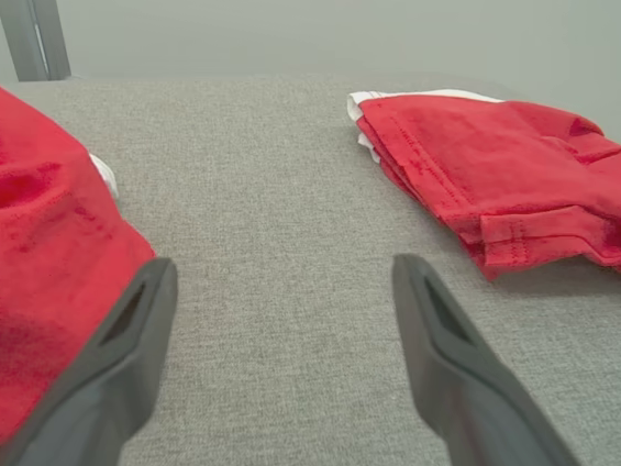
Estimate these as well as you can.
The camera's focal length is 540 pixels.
The distance from the camera to the spot at (x=82, y=54) is 673mm.
The distance from the camera to the spot at (x=429, y=108) is 327mm.
The distance from the camera to the spot at (x=499, y=281) is 272mm.
The distance from the camera to the spot at (x=131, y=418) is 84mm.
The distance from the camera to the spot at (x=7, y=231) is 167mm.
The distance from the camera to the spot at (x=52, y=40) is 652mm.
The distance between the lens and the spot at (x=430, y=0) is 718mm.
